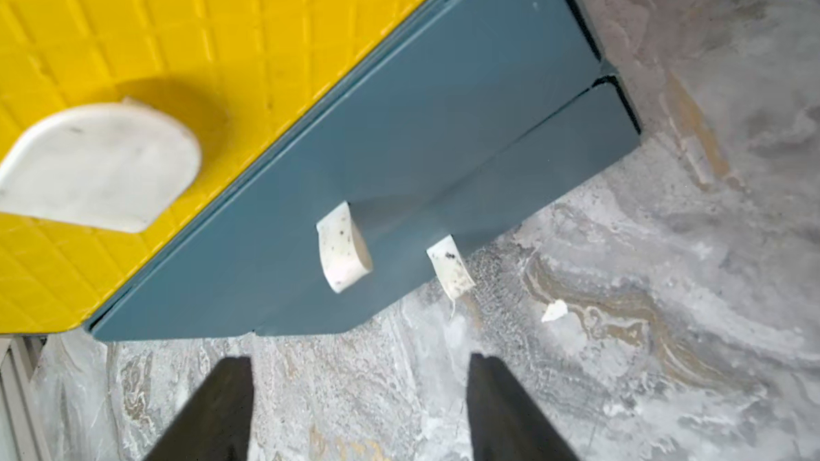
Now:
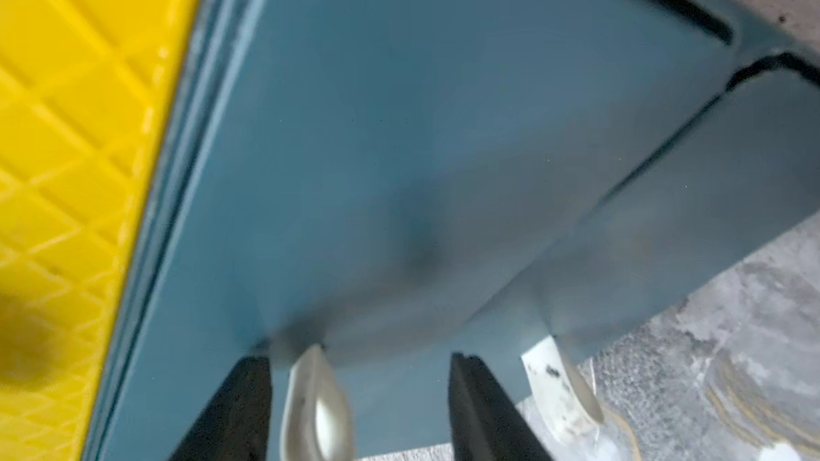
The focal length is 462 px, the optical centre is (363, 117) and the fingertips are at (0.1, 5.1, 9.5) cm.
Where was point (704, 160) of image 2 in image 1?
[567, 126]
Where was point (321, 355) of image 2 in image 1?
[348, 210]
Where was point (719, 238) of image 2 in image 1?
[548, 183]
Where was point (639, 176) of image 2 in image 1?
[541, 128]
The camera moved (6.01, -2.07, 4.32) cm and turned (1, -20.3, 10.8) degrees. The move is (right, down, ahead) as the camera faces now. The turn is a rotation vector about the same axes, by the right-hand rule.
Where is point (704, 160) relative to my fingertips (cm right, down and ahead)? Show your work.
Match in image 1: (567, 126)
Lens distortion: small
Without the rotation = (567, 126) rotated by (-1, 20.3, -10.8) degrees = (808, 70)
Shift in x = 808 - 704 = 104 px
Pixels from centre = 808 - 363 = 445 px
Depth = (focal length · move right - pixels from centre · move ahead) / shift = (462 · 6.01 - 445 · 4.32) / 104 = (2776.62 - 1922.4) / 104 = 854.22 / 104 = 8.2 cm
Right of the camera = (x - centre x) · depth / focal length = (704 - 363) · 8.2 / 462 = 6.1 cm
Down from the camera = (y - centre y) · depth / focal length = (160 - 117) · 8.2 / 462 = 0.8 cm
From the fingertips = (right, down, depth) - fingertips = (6.1, 0.8, 8.2) - (0.1, 5.1, 9.5) = (6.0, -4.3, -1.3) cm
Between the fingers? no
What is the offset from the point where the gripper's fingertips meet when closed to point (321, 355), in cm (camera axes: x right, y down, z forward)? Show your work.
Match in image 1: (348, 210)
Lens distortion: small
Without the rotation = (348, 210) rotated by (-1, 20.3, -10.8) degrees = (537, 209)
Shift in x = 537 - 321 = 216 px
Pixels from centre = 537 - 363 = 174 px
Depth = (focal length · move right - pixels from centre · move ahead) / shift = (462 · 6.01 - 174 · 4.32) / 216 = (2776.62 - 751.68) / 216 = 2024.94 / 216 = 9.4 cm
Right of the camera ≈ -0.9 cm
Down from the camera ≈ 4.5 cm
From the fingertips = (right, down, depth) - fingertips = (-0.9, 4.5, 9.4) - (0.1, 5.1, 9.5) = (-1.0, -0.6, -0.1) cm
Between the fingers? yes
